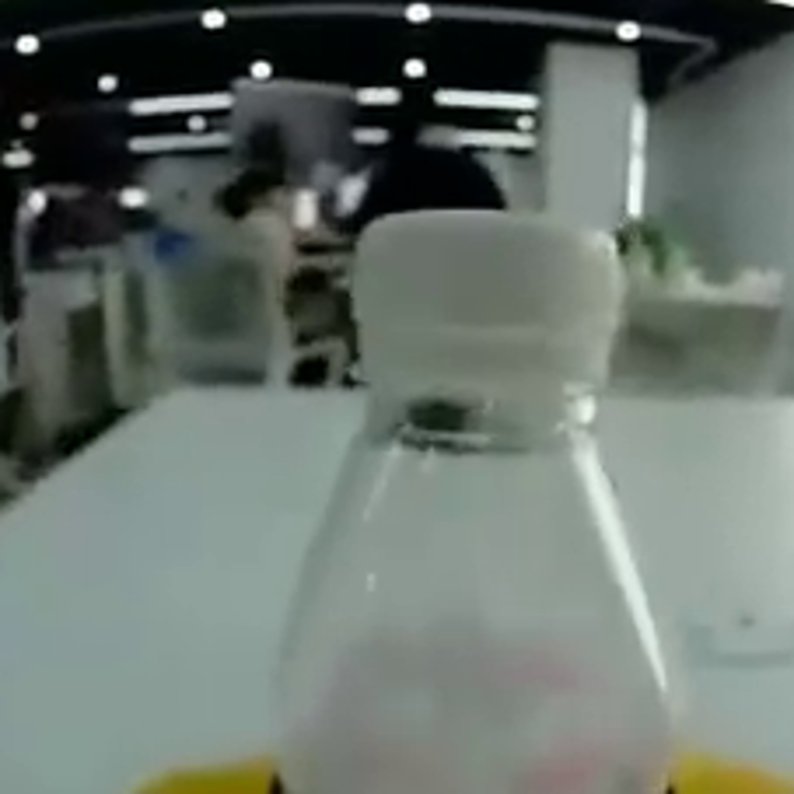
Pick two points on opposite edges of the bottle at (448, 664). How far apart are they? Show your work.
Real size: about 4.8 cm
Opposite edges: (285, 664), (662, 664)
Size in the image = 662 - 285 = 377 px
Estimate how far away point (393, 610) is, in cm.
8.2
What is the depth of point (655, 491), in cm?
57.5
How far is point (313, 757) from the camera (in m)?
0.09
